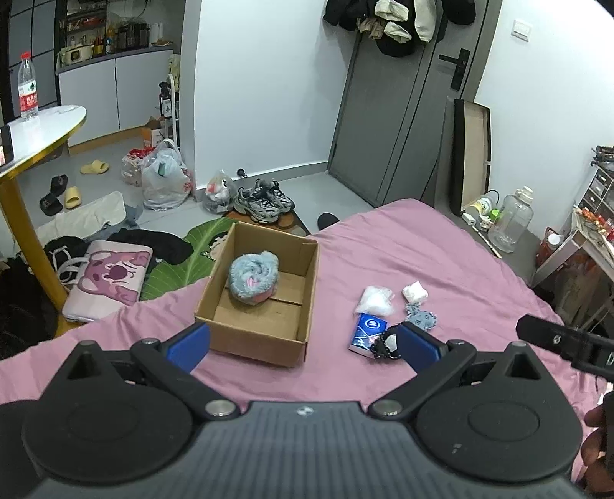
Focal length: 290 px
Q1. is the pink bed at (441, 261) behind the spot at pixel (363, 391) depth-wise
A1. yes

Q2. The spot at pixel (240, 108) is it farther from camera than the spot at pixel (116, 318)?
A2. yes

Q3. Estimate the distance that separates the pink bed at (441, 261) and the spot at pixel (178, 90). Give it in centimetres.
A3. 142.4 centimetres

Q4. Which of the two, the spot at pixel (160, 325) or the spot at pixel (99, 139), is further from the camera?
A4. the spot at pixel (99, 139)

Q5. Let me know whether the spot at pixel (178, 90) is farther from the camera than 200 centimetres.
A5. no

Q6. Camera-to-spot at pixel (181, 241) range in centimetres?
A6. 114.6 centimetres

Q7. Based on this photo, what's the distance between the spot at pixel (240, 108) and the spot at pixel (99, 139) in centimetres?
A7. 144.4 centimetres

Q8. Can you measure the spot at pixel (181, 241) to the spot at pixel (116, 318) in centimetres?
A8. 79.1 centimetres

